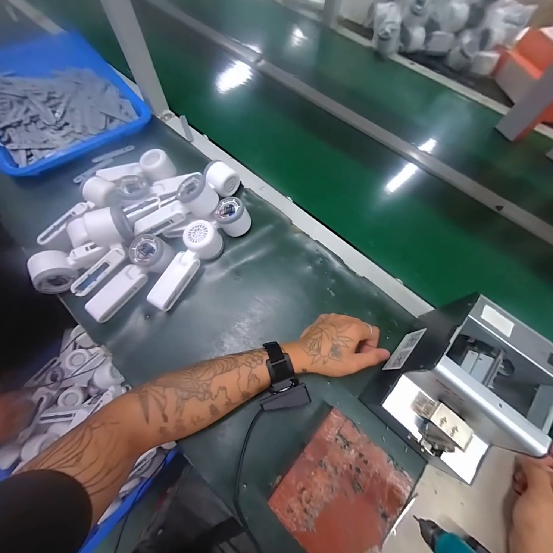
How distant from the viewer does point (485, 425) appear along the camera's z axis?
0.291 meters

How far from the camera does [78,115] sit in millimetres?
554

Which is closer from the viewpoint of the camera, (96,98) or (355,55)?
(96,98)

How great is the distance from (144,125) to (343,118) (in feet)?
1.690

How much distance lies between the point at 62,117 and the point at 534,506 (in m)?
1.035

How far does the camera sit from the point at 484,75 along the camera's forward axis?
715 millimetres

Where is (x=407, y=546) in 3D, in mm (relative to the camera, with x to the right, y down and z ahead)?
(167, 345, 316)

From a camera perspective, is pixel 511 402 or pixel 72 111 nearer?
pixel 511 402

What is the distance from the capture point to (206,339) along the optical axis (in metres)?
0.411

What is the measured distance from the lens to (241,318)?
42.7 cm

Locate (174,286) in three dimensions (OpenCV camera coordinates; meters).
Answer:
(-0.169, 0.016, 0.411)

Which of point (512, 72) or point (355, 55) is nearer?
point (512, 72)

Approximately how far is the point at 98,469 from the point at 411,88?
1156 millimetres

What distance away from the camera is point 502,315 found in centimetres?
29.2

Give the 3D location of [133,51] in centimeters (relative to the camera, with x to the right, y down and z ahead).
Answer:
(-29.3, -45.9, 50.6)

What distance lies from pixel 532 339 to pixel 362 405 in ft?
0.746

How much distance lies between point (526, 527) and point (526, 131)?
2.649 feet

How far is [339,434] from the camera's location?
0.333 m

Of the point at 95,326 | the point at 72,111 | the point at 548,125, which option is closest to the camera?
the point at 95,326

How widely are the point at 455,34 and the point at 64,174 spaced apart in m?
1.083

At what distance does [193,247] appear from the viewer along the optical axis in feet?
1.369

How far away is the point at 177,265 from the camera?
1.376 feet

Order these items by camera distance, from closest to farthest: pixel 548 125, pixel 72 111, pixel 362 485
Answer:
pixel 362 485 < pixel 72 111 < pixel 548 125
